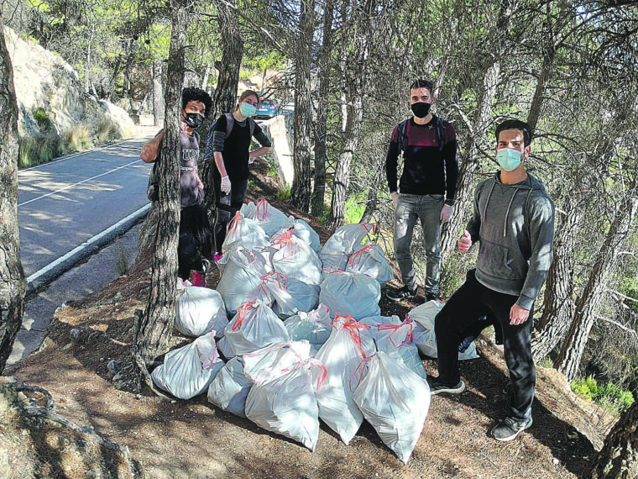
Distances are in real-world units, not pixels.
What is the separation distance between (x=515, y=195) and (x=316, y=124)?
6321 mm

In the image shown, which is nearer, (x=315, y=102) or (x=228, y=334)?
(x=228, y=334)

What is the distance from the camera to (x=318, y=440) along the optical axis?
9.43ft

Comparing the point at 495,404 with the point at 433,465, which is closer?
the point at 433,465

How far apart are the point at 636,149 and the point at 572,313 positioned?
1.89 m

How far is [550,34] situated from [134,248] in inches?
233

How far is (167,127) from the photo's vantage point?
3306mm

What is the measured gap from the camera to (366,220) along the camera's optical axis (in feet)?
19.9

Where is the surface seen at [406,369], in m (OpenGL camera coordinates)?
(0.52, -0.77, -2.93)

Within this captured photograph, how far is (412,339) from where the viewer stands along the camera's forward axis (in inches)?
141

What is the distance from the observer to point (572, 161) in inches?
221

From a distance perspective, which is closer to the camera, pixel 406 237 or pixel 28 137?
pixel 406 237

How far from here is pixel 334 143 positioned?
12.2m

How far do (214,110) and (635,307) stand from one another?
974 centimetres

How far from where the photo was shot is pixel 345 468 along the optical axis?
8.85 feet

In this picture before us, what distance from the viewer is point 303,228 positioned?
5.14 metres

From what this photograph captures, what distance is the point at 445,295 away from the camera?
17.3 feet

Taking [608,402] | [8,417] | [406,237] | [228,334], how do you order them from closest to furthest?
[8,417]
[228,334]
[406,237]
[608,402]

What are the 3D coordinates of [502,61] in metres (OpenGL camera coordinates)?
(1.90, 1.84, -5.09)

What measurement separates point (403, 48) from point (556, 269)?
3530mm

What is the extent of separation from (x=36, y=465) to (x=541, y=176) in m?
6.21

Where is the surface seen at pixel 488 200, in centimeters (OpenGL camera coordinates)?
(101, 23, -293)

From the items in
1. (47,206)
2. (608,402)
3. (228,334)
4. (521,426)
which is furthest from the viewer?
(47,206)
